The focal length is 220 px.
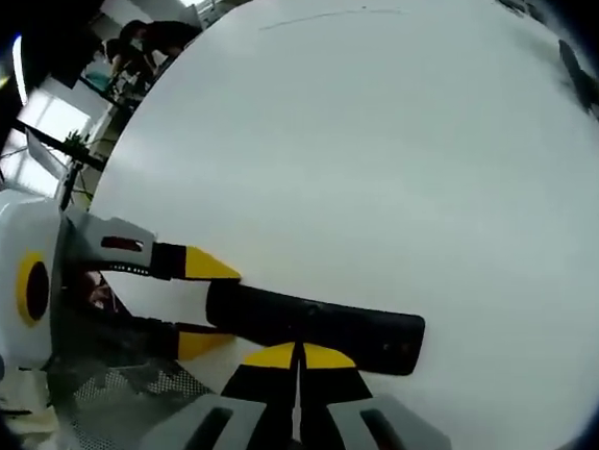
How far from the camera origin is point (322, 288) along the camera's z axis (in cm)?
14.0

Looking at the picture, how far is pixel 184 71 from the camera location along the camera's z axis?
1.328ft

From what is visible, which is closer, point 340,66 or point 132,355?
point 132,355

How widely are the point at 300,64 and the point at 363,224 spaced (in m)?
0.22

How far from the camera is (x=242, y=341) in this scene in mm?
145

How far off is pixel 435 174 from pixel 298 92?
161 millimetres

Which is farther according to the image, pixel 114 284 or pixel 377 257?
pixel 114 284

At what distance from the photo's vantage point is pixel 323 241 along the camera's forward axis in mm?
149

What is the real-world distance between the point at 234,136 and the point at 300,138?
0.266 feet

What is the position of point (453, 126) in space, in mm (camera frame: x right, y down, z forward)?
(126, -83, 134)

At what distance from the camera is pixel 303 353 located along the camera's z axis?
0.304 ft

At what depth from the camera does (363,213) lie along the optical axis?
0.14 metres

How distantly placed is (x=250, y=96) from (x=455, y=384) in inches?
13.44

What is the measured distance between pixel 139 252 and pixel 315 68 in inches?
9.99

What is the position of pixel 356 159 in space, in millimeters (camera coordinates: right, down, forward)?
(43, -49, 157)

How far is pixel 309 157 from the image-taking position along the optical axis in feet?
0.57

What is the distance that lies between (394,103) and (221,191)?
0.589ft

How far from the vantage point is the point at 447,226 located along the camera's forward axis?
0.12 metres

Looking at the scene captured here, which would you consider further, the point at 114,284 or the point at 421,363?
the point at 114,284

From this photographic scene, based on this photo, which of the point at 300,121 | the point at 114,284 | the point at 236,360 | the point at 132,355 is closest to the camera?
the point at 132,355

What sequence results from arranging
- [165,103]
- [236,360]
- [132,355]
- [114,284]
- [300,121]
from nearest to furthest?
1. [132,355]
2. [236,360]
3. [300,121]
4. [114,284]
5. [165,103]

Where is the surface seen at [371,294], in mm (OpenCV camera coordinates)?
(45, 43, 127)

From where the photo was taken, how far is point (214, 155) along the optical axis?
0.22 meters
